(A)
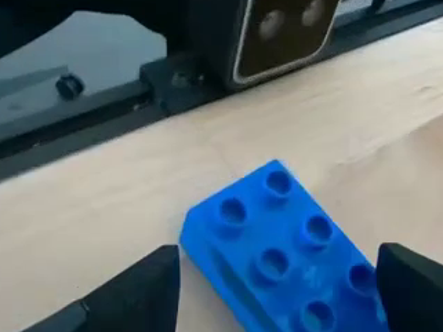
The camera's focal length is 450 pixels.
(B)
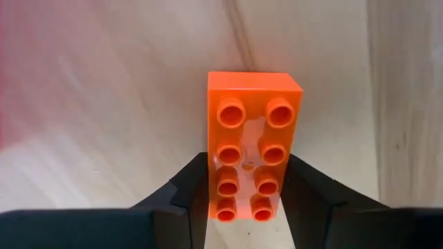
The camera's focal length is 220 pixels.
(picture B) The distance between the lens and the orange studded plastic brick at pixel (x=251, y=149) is 9 cm.
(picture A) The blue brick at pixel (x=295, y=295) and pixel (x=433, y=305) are 4 cm apart.
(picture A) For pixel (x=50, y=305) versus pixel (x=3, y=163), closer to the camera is pixel (x=50, y=305).
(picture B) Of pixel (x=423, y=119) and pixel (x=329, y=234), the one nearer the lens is pixel (x=329, y=234).
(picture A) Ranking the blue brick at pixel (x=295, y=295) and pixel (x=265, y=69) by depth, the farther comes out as pixel (x=265, y=69).
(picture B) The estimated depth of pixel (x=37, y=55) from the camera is 10 cm.
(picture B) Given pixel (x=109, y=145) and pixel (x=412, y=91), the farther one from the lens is pixel (x=109, y=145).
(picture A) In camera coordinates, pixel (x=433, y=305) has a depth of 8 cm.
